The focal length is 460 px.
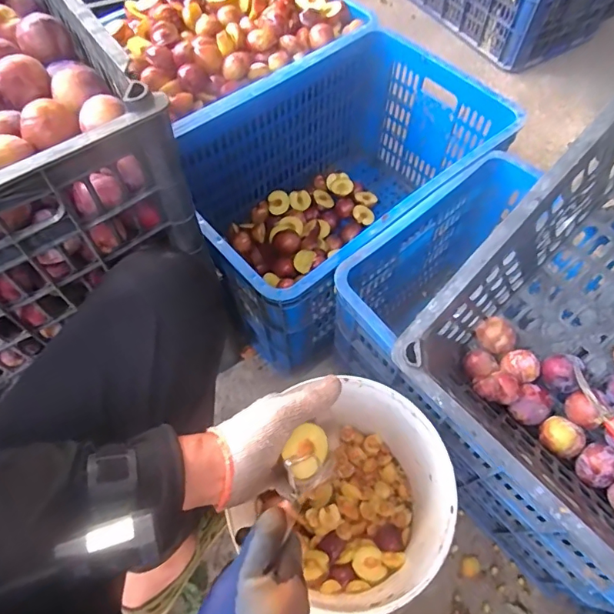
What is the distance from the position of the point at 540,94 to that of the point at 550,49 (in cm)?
15.6

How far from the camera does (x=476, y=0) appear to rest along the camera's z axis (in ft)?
4.050

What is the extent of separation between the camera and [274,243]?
2.942 feet

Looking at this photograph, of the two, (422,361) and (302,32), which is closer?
(422,361)

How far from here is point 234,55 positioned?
812 mm

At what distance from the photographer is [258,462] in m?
0.392

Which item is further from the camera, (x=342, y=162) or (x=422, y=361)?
(x=342, y=162)

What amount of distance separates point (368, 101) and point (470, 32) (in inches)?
23.88

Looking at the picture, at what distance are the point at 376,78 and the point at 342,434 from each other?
0.674m

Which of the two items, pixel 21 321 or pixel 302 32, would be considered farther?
pixel 302 32

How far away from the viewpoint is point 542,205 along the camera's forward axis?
0.430 m

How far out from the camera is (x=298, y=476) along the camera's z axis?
0.415m

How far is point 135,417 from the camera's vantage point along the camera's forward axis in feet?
1.342

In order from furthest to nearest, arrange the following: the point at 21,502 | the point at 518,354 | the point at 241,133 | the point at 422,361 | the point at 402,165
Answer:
the point at 402,165
the point at 241,133
the point at 518,354
the point at 422,361
the point at 21,502

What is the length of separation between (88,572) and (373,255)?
469mm

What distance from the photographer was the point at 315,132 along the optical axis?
0.955 meters

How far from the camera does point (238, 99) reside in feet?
2.545

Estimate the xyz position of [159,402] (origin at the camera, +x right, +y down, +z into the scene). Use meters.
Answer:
(-0.136, 0.088, 0.428)

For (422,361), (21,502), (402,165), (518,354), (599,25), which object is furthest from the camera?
(599,25)

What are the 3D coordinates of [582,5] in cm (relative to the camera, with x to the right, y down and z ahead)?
(71.3, -78.1, 119.9)

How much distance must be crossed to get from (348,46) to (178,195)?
541mm

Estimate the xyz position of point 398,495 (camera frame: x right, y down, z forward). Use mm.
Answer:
(137, 281, 693)

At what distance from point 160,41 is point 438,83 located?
1.632 ft
